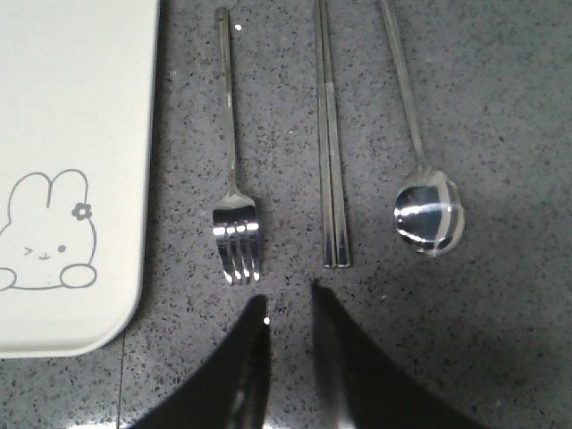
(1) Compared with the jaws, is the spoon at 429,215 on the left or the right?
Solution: Right
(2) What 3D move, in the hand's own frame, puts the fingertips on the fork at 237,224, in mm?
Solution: Left: 29 mm, down: 23 mm and forward: 120 mm
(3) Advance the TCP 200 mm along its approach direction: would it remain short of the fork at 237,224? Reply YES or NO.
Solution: NO
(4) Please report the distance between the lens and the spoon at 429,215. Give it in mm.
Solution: 234 mm
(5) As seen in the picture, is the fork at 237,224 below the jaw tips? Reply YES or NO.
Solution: NO
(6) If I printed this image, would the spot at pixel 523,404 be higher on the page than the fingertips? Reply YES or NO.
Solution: NO
